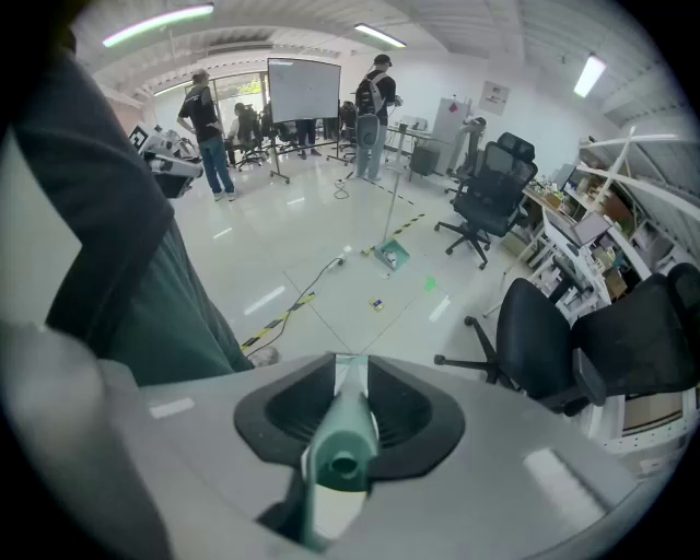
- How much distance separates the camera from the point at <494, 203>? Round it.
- About 120 cm.
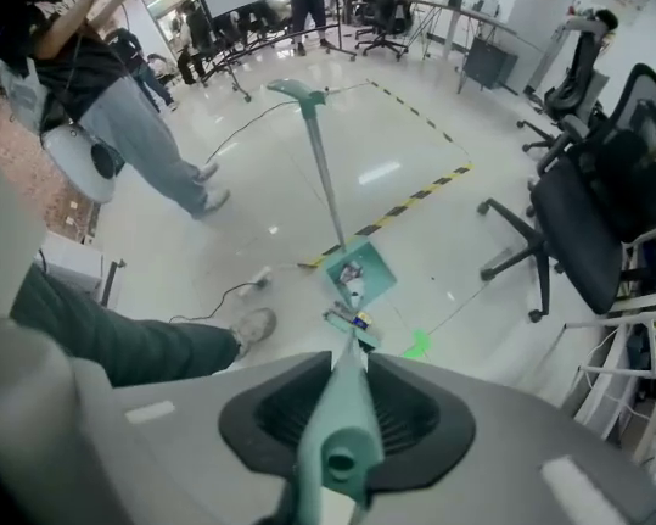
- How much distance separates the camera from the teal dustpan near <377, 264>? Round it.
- About 76 cm.
